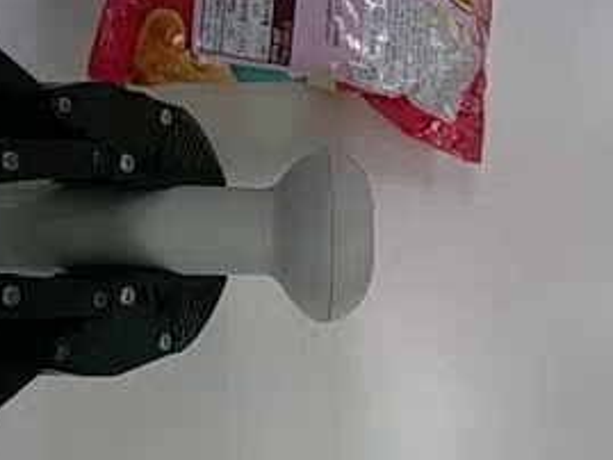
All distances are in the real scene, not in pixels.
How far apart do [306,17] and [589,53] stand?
334mm

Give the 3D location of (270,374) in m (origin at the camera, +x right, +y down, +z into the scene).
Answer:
(-0.020, 0.083, 0.289)

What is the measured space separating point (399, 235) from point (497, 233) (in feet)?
0.305

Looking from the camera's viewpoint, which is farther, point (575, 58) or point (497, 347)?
point (575, 58)

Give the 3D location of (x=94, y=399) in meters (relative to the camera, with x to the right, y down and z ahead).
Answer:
(-0.099, 0.081, 0.253)

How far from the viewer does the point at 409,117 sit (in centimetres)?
29.4

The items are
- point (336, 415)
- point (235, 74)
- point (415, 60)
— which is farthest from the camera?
point (336, 415)

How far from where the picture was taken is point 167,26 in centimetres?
22.4

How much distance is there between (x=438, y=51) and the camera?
27.0cm

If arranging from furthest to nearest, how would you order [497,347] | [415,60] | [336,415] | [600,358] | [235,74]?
[600,358] → [497,347] → [336,415] → [415,60] → [235,74]

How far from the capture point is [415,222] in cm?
33.6

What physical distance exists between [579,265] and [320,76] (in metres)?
0.304

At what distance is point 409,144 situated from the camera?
337 millimetres

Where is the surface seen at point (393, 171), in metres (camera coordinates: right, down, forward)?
(0.059, -0.039, 0.331)

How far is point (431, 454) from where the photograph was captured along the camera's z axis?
0.331 metres

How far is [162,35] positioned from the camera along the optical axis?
0.736ft

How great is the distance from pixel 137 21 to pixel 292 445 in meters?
0.235

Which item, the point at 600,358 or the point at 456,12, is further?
the point at 600,358

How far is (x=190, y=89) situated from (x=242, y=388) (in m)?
0.166

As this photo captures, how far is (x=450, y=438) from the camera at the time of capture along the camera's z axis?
339 millimetres

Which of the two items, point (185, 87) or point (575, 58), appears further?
point (575, 58)

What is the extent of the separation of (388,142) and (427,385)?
16.9cm

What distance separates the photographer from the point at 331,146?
0.312 metres
